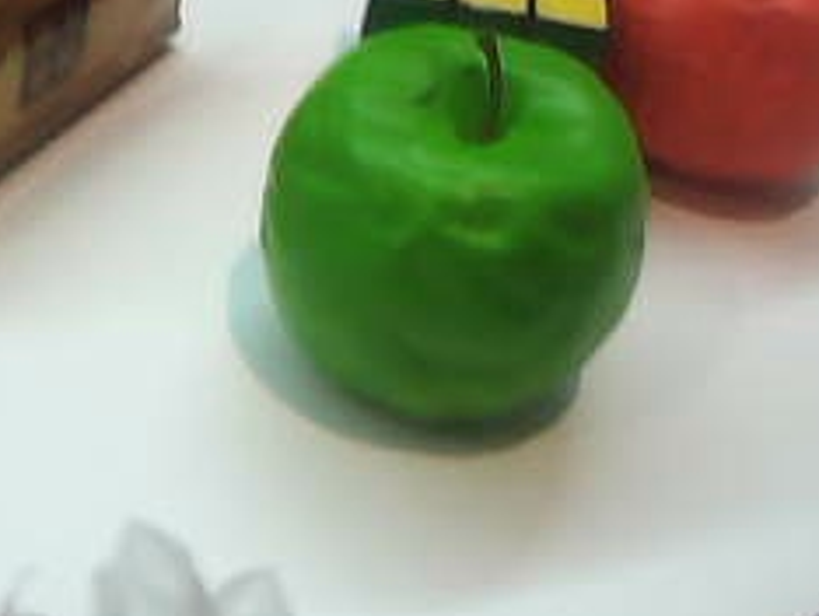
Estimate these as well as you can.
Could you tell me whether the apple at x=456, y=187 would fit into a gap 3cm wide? No
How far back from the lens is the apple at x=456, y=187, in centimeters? ~29.8cm
